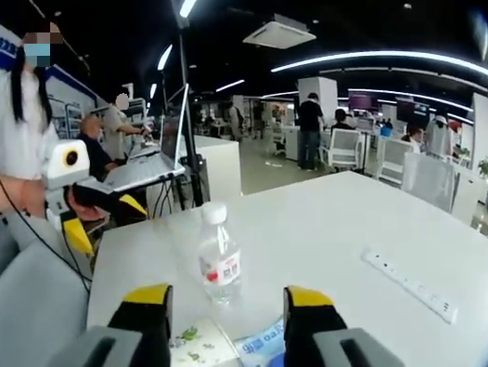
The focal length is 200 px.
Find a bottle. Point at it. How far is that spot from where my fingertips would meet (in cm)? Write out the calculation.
Where the fingertips would meet: at (241, 282), depth ≈ 12.8 cm
Bottle: at (218, 248), depth ≈ 24.5 cm
Forward = object depth - fingertip depth = 24.5 - 12.8 = 11.7 cm
Right of the fingertips ≈ -2.1 cm
Down from the fingertips ≈ 0.3 cm
Straight-line distance = √(forward² + right² + down²) = √(11.7² + (-2.1)² + 0.3²) = 11.9 cm
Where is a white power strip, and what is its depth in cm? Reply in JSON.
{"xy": [382, 267], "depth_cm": 30.4}
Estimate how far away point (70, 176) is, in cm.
21.4
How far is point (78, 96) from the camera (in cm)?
255.0
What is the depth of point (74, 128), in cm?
249.2
